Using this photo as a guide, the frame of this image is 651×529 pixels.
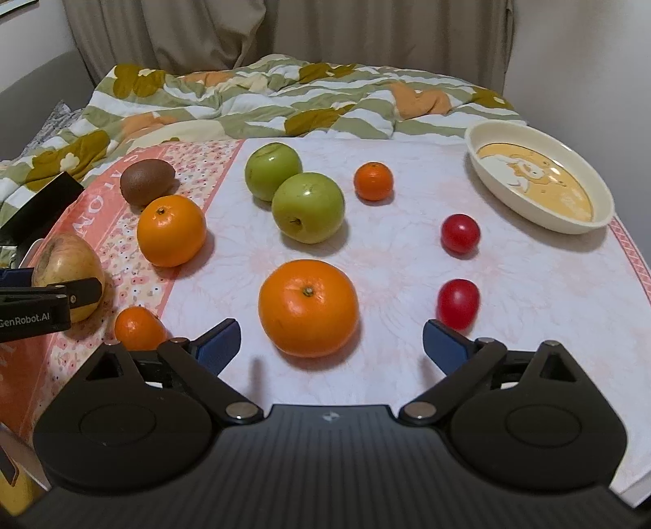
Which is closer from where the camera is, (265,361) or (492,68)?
(265,361)

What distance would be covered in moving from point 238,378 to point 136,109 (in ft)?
3.387

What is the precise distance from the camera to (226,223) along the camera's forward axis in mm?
254

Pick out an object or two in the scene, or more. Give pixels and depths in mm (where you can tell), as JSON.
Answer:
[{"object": "cream oval dish", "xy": [601, 195]}, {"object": "kiwi", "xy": [147, 181], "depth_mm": 259}, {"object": "large orange", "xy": [309, 307], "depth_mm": 155}, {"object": "flowered quilt", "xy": [243, 101], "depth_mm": 815}]

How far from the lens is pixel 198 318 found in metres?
0.194

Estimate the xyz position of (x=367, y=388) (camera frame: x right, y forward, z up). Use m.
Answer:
(0.023, 0.163, -0.080)

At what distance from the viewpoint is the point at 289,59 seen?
110.9 cm

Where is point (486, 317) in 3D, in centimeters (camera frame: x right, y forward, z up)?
(11.1, 18.9, -4.7)

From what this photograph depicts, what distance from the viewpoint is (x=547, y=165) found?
311mm

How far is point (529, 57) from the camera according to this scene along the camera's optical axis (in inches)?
32.73

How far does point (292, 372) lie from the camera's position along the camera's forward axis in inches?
6.70

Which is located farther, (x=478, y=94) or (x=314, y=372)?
(x=478, y=94)

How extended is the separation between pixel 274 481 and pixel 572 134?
1138 millimetres

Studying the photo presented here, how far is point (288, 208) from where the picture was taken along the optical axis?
211 mm

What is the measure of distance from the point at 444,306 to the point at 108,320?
24.7 centimetres

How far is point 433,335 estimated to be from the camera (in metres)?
0.122

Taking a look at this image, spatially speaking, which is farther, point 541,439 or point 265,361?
point 265,361

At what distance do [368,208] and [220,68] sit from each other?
4.348ft
